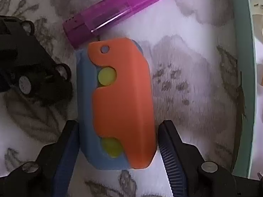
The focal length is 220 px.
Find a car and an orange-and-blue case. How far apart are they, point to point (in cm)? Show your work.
Car: pixel (38, 84), depth ≈ 11.3 cm
Orange-and-blue case: pixel (117, 102), depth ≈ 10.9 cm
Offset across the image ≈ 4.3 cm
Depth offset = 11.3 - 10.9 = 0.4 cm
Distance = √(offset across the image² + depth offset²) = √(4.3² + 0.4²) = 4.3 cm
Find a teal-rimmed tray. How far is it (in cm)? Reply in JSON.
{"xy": [238, 31], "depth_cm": 12.6}
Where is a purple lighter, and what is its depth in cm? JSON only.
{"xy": [120, 6], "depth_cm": 13.6}
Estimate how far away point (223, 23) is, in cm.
13.6
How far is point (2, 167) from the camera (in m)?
0.13
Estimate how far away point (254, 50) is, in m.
0.10
